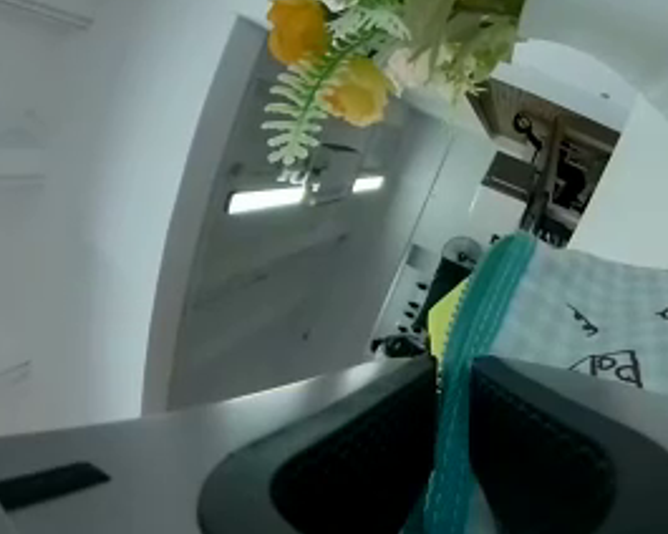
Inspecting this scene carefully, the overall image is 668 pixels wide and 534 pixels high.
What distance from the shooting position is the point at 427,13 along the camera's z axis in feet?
0.42

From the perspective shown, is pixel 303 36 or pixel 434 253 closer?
pixel 303 36

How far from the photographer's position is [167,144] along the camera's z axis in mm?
1671

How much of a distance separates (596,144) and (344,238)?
352.0 centimetres

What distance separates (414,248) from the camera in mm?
4790

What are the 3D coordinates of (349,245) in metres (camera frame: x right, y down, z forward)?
(0.196, -0.283, 5.232)

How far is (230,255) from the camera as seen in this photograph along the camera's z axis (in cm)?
400.0

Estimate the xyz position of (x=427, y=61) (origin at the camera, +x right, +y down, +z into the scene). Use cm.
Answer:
(4.9, -11.9, 19.4)

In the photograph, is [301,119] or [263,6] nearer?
[301,119]

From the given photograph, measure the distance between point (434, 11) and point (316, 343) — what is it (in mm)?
5935

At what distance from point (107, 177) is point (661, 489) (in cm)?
228.7

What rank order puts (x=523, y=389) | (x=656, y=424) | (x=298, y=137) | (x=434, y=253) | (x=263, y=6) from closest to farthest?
(x=656, y=424) < (x=523, y=389) < (x=298, y=137) < (x=263, y=6) < (x=434, y=253)

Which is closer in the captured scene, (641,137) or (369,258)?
(641,137)

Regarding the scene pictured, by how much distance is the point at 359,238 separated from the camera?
202.31 inches

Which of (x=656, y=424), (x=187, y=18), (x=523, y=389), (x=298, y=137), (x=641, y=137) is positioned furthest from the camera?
(x=187, y=18)

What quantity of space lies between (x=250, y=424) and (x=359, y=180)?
495.7cm

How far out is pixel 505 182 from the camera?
1.70m

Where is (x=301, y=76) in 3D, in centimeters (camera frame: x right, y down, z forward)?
(-1.6, -7.5, 14.4)

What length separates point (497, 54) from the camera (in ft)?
0.75

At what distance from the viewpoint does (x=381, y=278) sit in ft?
16.79

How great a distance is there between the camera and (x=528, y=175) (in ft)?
5.74

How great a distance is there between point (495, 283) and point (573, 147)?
3.31 m

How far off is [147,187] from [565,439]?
198.1 centimetres
